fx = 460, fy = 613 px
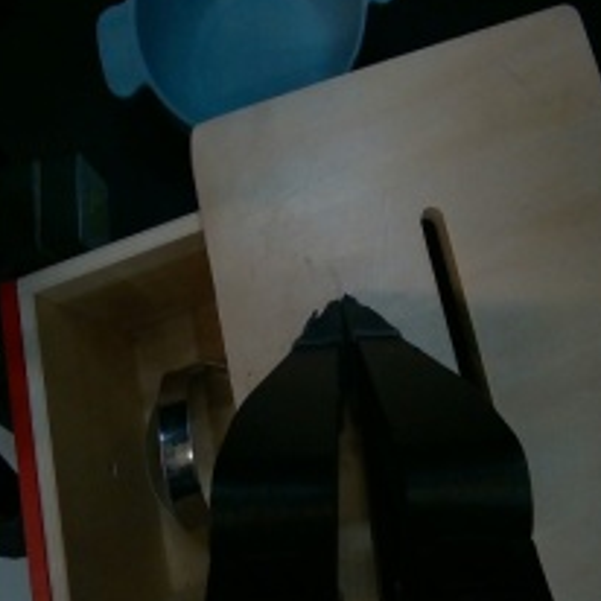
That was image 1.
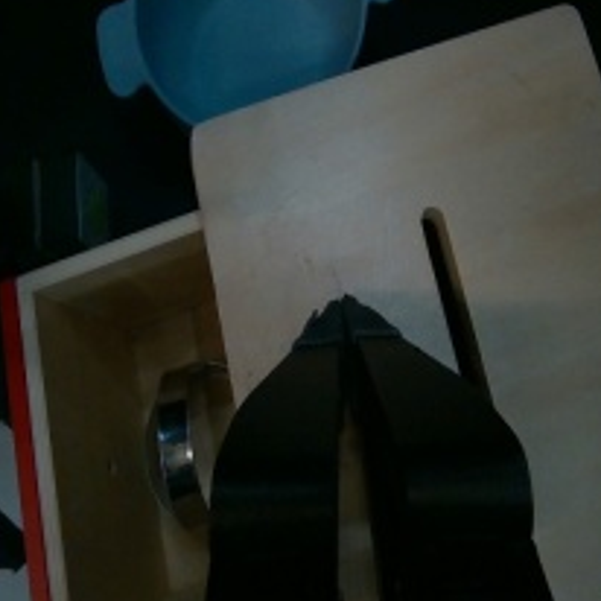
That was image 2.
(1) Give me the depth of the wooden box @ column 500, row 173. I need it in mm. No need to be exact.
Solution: That's 134 mm.
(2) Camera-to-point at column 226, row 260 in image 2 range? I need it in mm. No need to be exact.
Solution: Approximately 134 mm.
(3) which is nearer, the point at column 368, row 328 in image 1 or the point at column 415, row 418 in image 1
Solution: The point at column 415, row 418 in image 1 is closer to the camera.
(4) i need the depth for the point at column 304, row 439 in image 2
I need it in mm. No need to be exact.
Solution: 79 mm from the camera.
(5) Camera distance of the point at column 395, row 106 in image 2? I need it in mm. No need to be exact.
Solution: I'd say 138 mm.
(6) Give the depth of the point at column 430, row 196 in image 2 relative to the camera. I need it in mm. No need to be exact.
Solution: 134 mm from the camera.
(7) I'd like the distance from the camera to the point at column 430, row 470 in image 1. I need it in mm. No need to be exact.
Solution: Roughly 72 mm from the viewpoint.
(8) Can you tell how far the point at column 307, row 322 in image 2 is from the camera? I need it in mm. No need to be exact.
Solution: Approximately 130 mm.
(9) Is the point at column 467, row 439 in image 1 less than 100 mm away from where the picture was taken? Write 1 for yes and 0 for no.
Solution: 1
